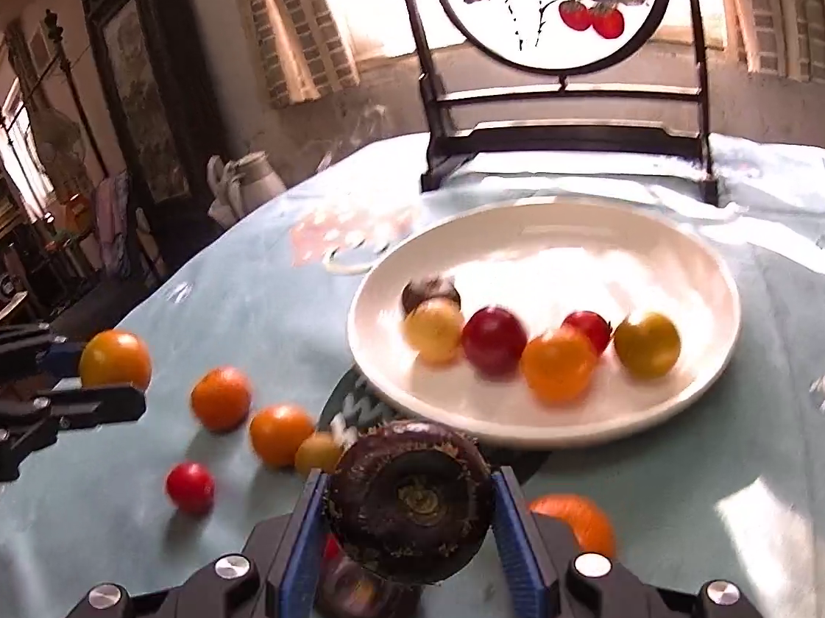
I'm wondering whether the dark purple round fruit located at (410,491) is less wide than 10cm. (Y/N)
Y
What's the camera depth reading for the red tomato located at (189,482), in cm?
The red tomato located at (189,482) appears at a camera distance of 23.4cm.
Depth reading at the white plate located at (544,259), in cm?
Along the camera's viewing axis, the white plate located at (544,259) is 34.7cm out.
